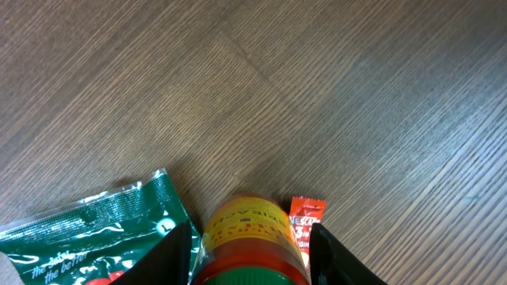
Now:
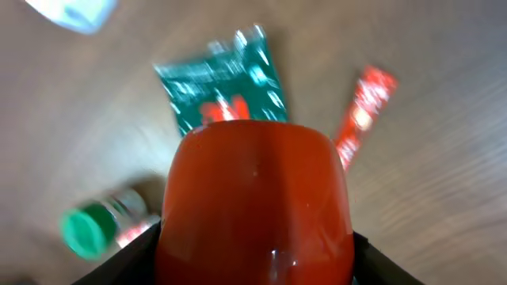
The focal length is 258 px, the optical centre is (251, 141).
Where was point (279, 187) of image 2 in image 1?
moved
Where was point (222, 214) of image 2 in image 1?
moved
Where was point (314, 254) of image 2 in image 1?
moved
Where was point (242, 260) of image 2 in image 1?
moved
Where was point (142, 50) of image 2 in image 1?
out of view
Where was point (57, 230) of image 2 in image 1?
out of view
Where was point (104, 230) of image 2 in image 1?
out of view
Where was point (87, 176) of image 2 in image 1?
out of view
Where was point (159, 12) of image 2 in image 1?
out of view
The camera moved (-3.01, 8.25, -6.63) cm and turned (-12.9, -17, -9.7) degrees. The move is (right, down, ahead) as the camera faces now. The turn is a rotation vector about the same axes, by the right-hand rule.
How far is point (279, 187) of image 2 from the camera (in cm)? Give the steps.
In image 1: it moved, so can't triangulate
Estimated depth ≈ 6.6 cm
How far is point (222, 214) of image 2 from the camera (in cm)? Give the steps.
In image 1: it moved, so can't triangulate
Estimated depth ≈ 6.5 cm
